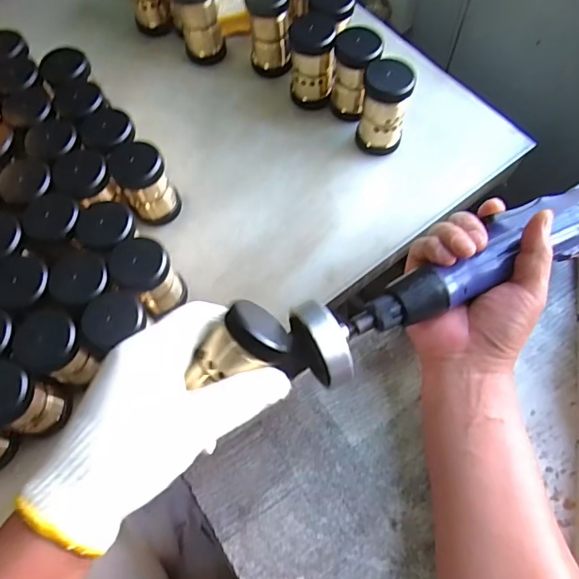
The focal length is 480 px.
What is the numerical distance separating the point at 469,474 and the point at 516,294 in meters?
0.127

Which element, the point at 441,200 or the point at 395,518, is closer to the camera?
the point at 395,518

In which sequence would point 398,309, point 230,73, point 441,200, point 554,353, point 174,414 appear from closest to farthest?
point 174,414
point 398,309
point 554,353
point 441,200
point 230,73

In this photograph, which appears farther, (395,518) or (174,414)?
(395,518)

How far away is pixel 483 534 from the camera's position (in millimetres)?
304

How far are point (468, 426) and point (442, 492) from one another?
0.048 meters

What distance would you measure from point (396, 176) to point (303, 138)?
0.351 feet

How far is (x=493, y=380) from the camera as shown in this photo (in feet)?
1.098

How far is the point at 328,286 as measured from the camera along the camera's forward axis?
435mm

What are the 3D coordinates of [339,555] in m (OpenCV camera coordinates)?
(0.037, 0.195, 0.350)

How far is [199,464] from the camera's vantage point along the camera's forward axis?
378 millimetres

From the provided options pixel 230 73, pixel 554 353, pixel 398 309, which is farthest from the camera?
pixel 230 73

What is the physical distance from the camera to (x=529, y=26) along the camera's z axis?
56.2 cm

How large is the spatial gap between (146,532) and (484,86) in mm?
687

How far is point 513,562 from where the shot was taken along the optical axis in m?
0.292

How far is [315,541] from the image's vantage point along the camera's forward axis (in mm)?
354

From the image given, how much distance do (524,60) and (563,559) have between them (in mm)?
549

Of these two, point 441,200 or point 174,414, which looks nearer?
point 174,414

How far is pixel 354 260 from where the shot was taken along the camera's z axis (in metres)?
0.444

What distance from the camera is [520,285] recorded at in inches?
13.26

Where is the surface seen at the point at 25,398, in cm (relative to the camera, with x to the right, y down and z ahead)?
(-18.5, 7.7, 33.6)

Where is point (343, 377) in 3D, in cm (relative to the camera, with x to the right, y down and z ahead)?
(3.5, 5.8, 31.4)

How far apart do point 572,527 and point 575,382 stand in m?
0.109
